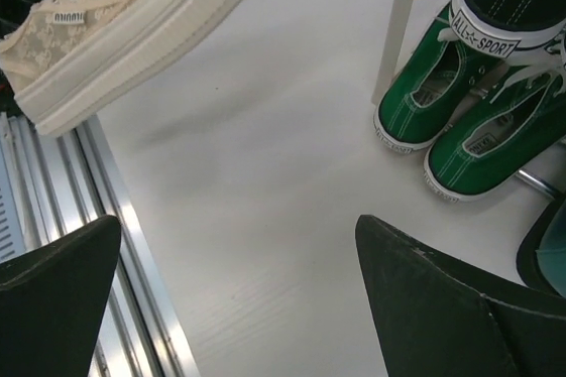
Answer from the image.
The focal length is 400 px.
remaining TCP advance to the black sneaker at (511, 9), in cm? about 12.4 cm
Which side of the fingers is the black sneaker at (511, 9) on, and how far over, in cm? right by 14.8 cm
